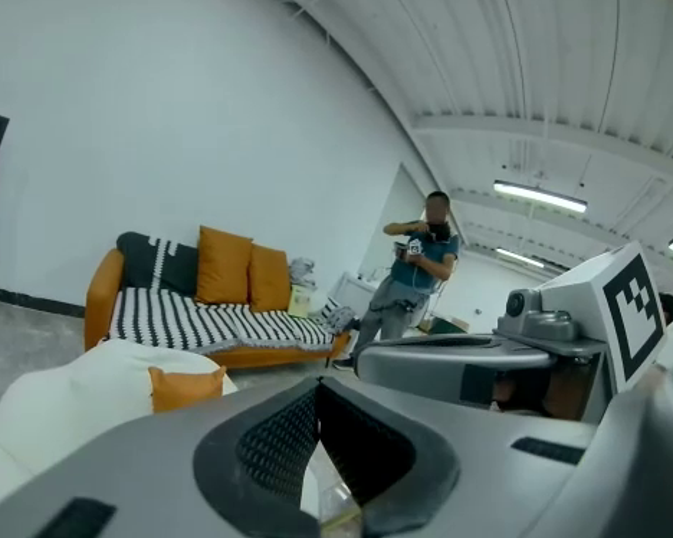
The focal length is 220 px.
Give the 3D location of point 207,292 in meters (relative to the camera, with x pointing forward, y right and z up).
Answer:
(1.208, -0.797, -0.150)

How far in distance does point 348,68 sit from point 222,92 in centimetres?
130.3

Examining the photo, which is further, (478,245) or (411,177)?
(478,245)

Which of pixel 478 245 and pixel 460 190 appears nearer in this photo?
pixel 460 190

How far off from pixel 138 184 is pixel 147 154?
19.3cm

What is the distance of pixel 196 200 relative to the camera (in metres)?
1.24

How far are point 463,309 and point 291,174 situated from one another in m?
5.21

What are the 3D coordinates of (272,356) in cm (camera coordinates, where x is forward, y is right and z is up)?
(122.4, -38.3, -53.1)

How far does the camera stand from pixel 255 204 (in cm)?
154.6

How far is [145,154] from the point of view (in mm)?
931

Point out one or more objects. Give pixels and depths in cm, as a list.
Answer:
- cushion [184, 389]: 37.3 cm

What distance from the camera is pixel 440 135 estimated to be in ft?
7.94

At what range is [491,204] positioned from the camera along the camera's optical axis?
323.5cm

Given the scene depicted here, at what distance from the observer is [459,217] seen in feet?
14.74

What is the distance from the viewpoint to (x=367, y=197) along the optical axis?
94.32 inches

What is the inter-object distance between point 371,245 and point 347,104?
1.61 m

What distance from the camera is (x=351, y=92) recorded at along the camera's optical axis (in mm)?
1790

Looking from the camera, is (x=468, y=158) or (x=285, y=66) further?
(x=468, y=158)
